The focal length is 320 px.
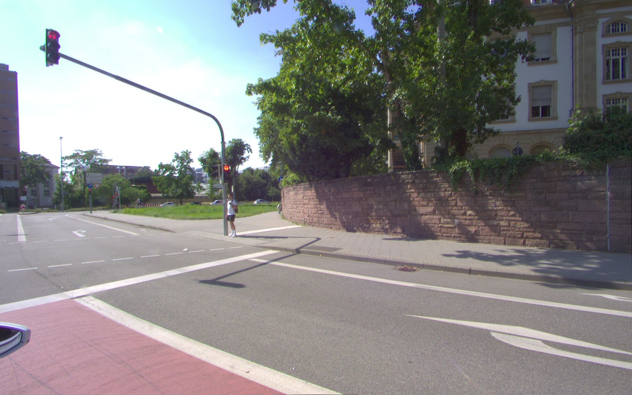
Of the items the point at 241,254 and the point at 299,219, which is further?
the point at 299,219

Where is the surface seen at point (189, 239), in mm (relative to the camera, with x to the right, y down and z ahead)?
(-5476, 1471, 13928)

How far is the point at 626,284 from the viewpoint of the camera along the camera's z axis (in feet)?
18.9

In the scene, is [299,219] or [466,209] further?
[299,219]

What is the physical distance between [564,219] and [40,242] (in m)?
17.9

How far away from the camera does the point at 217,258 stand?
29.7ft

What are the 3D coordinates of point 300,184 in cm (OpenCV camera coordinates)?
(-109, -127, 2241)

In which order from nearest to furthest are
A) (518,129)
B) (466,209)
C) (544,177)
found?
(544,177), (466,209), (518,129)

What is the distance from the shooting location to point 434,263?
25.3 feet

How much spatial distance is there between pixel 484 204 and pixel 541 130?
20.9m

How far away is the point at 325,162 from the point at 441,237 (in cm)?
611

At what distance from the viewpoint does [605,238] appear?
823 cm

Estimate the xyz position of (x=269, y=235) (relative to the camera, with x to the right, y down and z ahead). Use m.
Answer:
(-2.04, 1.37, 14.18)

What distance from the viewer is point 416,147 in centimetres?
1182

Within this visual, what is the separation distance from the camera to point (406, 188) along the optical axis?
12011 millimetres

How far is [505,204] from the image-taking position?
965 centimetres

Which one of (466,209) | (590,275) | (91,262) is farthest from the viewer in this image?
(466,209)

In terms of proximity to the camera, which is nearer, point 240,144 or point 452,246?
point 452,246

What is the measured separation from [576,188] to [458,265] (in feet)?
13.7

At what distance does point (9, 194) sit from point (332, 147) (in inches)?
3913

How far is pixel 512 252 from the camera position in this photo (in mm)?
8656

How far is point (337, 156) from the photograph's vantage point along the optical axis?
50.9 feet

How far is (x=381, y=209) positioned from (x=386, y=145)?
4.47 m
